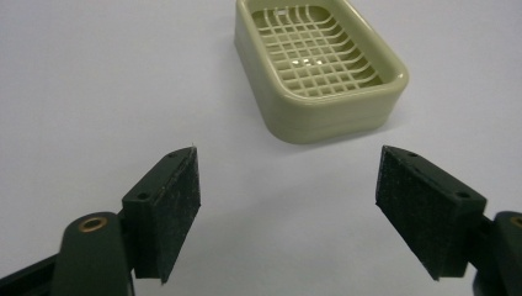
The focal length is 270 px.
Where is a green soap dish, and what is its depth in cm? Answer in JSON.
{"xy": [326, 73], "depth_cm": 17.7}
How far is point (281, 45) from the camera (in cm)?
19.0
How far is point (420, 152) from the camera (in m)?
0.163
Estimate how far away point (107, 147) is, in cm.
15.3
